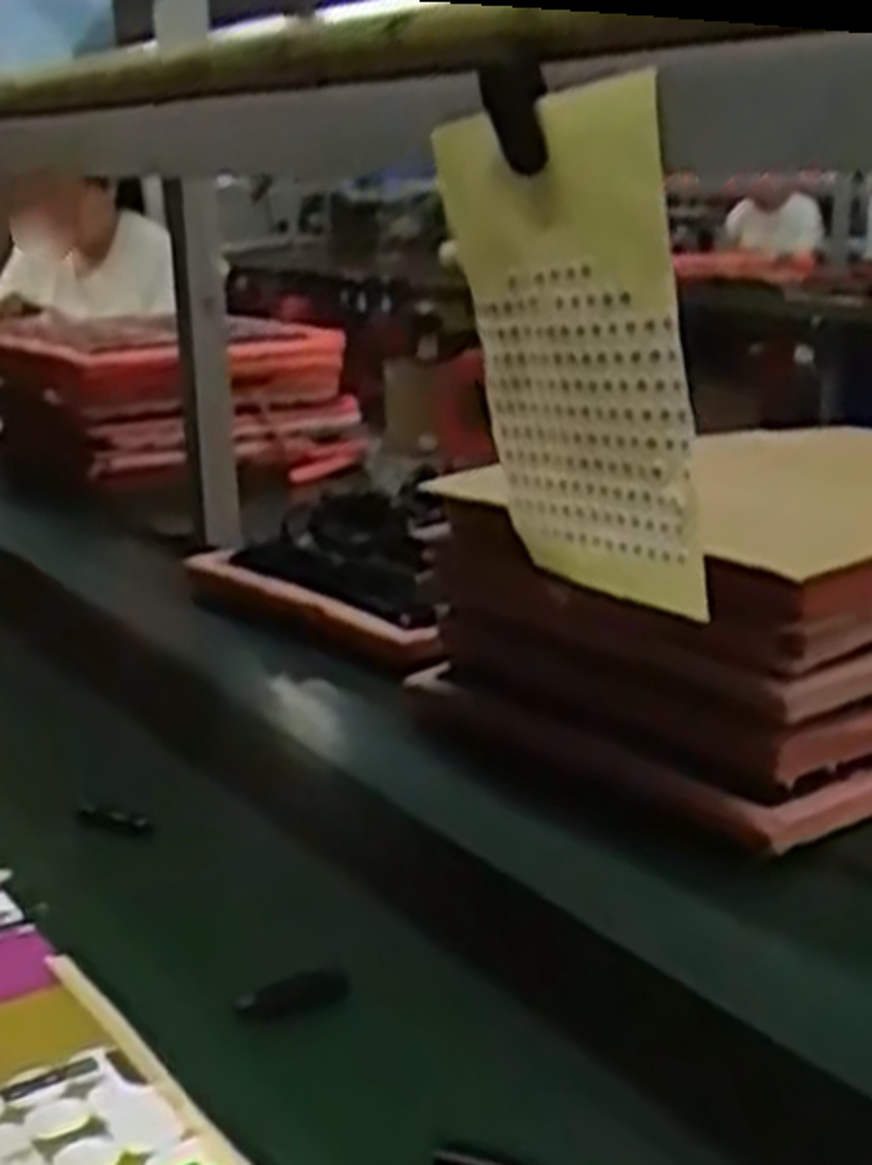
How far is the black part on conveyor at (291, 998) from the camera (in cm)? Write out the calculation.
Opposite edges: (237, 1015), (348, 977)
Actual size ≈ 5.8 cm
Size in the image = sqrt((348 - 237)^2 + (1015 - 977)^2) = 117 px
Focal length ≈ 1520 px
Depth = focal length * actual size / size in the image = 1520 * 5.8 / 117 = 75.4 cm
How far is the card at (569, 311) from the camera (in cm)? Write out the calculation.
Opposite edges: (604, 78), (663, 613)
Actual size ≈ 13.8 cm
Size in the image = sqrt((663 - 604)^2 + (613 - 78)^2) = 538 px
Depth = focal length * actual size / size in the image = 1520 * 13.8 / 538 = 39.0 cm
